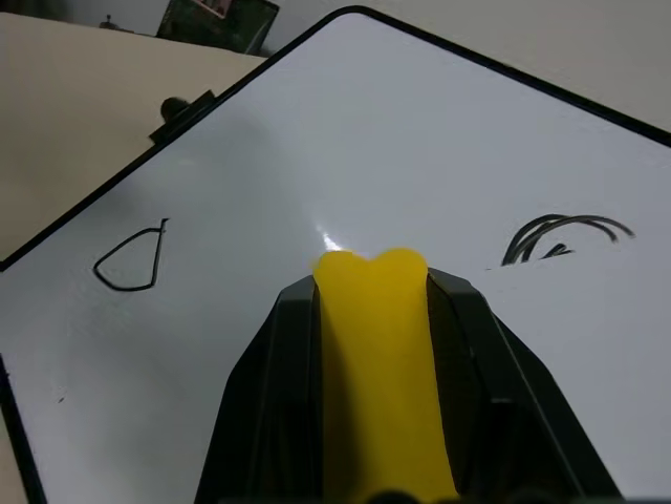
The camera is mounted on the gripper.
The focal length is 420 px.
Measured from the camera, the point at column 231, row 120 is 0.166 m away.
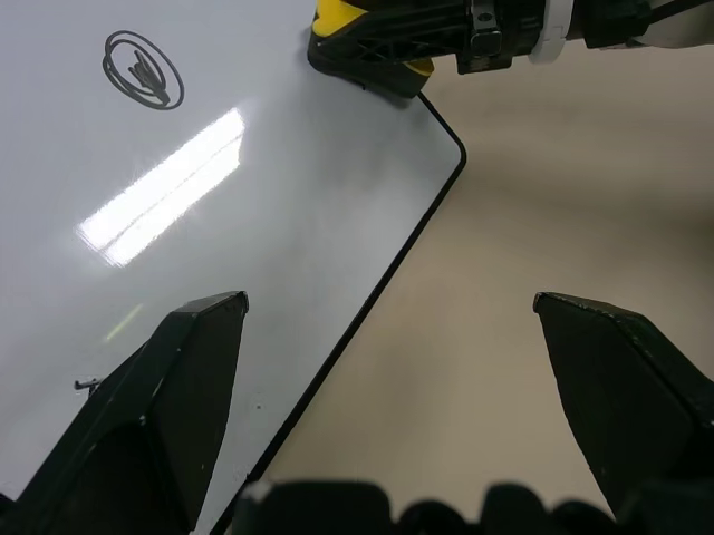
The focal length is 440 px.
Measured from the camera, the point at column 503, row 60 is 0.211 m away.
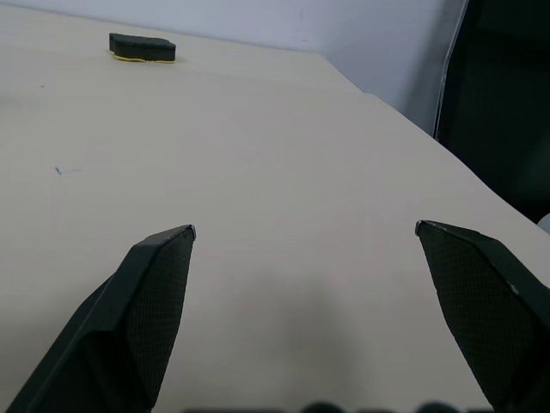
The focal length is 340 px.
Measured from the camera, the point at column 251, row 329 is 0.132 m away.
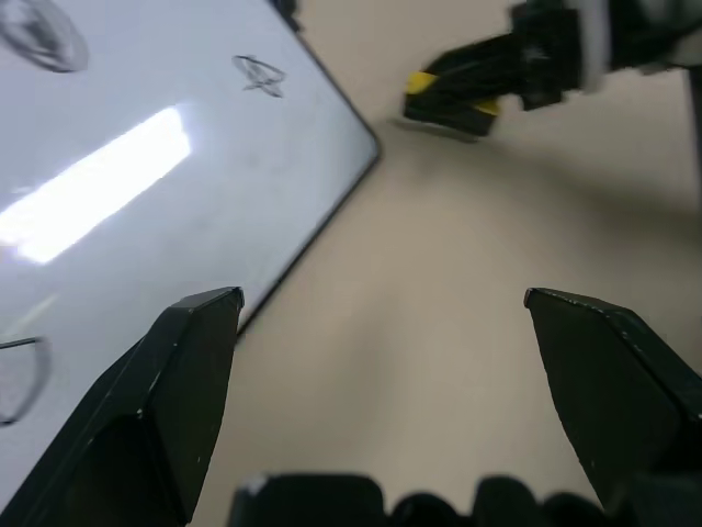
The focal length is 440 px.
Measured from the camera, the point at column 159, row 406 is 0.062 m away.
